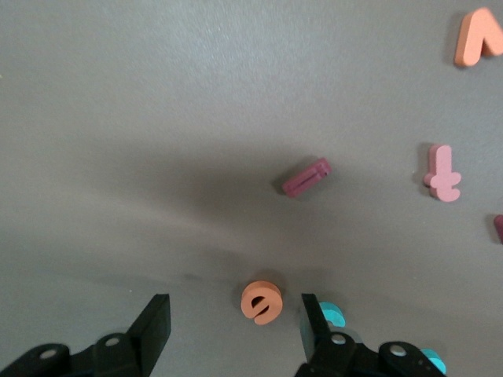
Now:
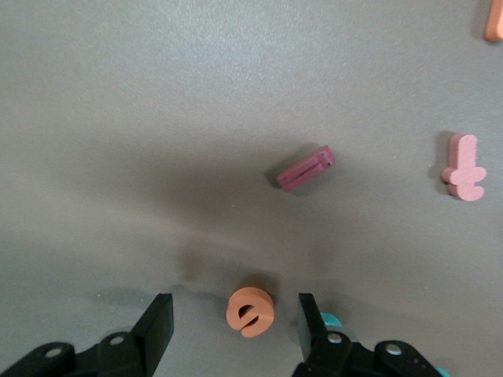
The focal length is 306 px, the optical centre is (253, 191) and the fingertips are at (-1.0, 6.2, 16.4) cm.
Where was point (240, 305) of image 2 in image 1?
[252, 296]
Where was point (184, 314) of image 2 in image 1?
[197, 302]
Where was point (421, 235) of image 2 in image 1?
[409, 232]
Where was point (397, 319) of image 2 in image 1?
[392, 306]
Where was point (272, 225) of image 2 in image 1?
[278, 226]
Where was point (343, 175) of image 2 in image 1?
[338, 182]
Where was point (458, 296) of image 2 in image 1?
[444, 284]
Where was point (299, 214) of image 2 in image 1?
[302, 217]
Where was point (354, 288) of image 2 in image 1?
[353, 280]
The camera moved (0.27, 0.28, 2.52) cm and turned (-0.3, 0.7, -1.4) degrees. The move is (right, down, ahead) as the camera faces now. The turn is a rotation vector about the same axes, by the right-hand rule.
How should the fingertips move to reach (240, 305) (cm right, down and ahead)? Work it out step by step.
Match in image 1: (252, 296)
Lens distortion: small
Without the rotation = (252, 296) rotated by (0.3, -0.7, 1.4) degrees = (246, 294)
Parallax in y = 294 − 305 = -11 px
Pixels from centre = 294 − 191 = 103 px
Depth = (focal length × move down − pixels from centre × move ahead) / parallax = (306 × 0.28 − 103 × 2.52) / (-11) = (85.68 − 259.56) / (-11) = -173.88 / (-11) = 15.8 cm
Right of the camera = (x − centre x) × depth / focal length = (240 − 253) × 15.8 / 306 = -0.7 cm
Down from the camera = (y − centre y) × depth / focal length = (305 − 191) × 15.8 / 306 = 5.9 cm
From the fingertips = (right, down, depth) − fingertips = (-0.7, 5.9, 15.8) − (-1.0, 6.2, 16.4) = (0.3, -0.3, -0.6) cm
Between the fingers? yes
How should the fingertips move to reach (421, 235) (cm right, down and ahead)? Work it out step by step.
Match in image 1: (409, 232)
Lens distortion: small
Without the rotation = (409, 232) rotated by (0.3, -0.7, 1.4) degrees = (403, 234)
Parallax in x = 403 − 421 = -18 px
Pixels from centre = 403 − 253 = 150 px
Depth = (focal length × move right − pixels from centre × move ahead) / parallax = (306 × 0.27 − 150 × 2.52) / (-18) = (82.62 − 378) / (-18) = -295.38 / (-18) = 16.4 cm
Right of the camera = (x − centre x) × depth / focal length = (421 − 253) × 16.4 / 306 = 9.0 cm
Down from the camera = (y − centre y) × depth / focal length = (235 − 191) × 16.4 / 306 = 2.4 cm
From the fingertips = (right, down, depth) − fingertips = (9.0, 2.4, 16.4) − (-1.0, 6.2, 16.4) = (10.0, -3.8, 0.0) cm
Between the fingers? no
